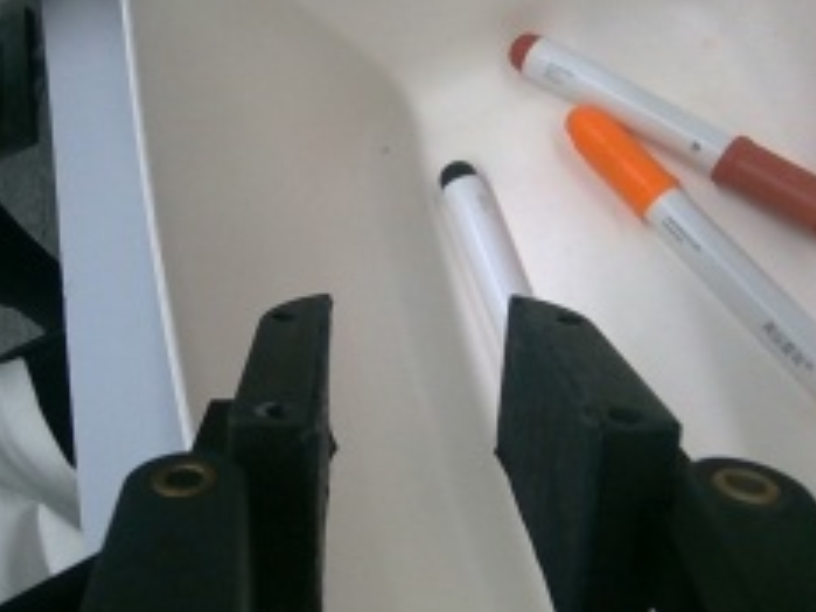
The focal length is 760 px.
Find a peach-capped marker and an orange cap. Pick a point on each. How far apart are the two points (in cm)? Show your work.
Peach-capped marker: at (803, 347), depth ~ 22.6 cm
Orange cap: at (614, 152), depth ~ 26.1 cm
Difference in the image plane ~ 7.9 cm
Depth difference = 26.1 - 22.6 = 3.5 cm
Total distance = sqrt(difference in the image plane**2 + depth difference**2) = sqrt(7.9**2 + 3.5**2) = 8.6 cm
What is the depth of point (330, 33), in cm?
26.6
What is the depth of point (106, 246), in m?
0.348
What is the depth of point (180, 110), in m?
0.186
